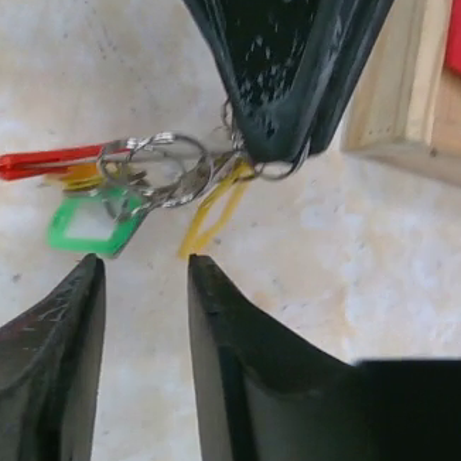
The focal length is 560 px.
- Which object has less sideways clearance from the picture's right border, the green tag near column 84, row 226 or the yellow tag near column 197, row 238?
= the yellow tag
- If this photo were rotated a quarter turn clockwise, which part would the green tag near column 84, row 226 end up in, top or bottom?
= top
